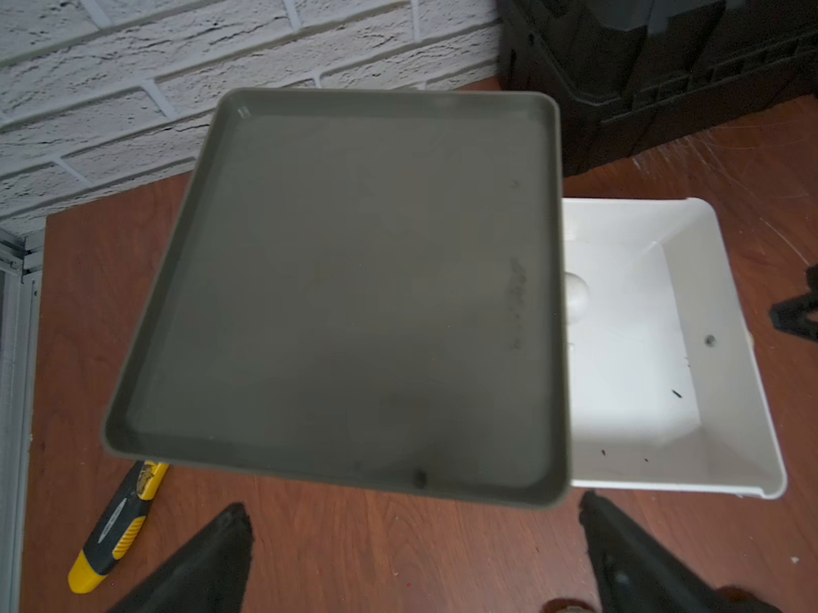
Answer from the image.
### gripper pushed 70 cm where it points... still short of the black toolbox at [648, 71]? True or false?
false

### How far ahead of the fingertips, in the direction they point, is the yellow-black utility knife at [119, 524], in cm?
14.3 cm more.

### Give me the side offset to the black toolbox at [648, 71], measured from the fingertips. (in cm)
It comes to 20.4 cm right.

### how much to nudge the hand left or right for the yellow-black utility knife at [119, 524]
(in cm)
It's 28.3 cm left.

